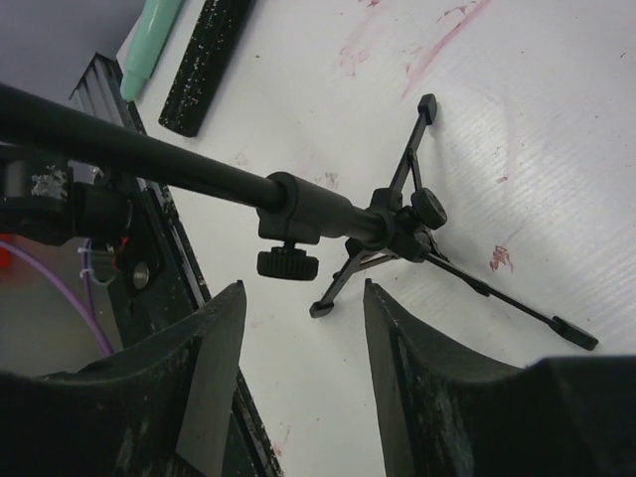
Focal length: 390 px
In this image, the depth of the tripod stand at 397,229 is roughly 19.4 centimeters.
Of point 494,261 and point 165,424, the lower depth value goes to point 165,424.
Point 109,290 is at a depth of 48.8 centimeters.
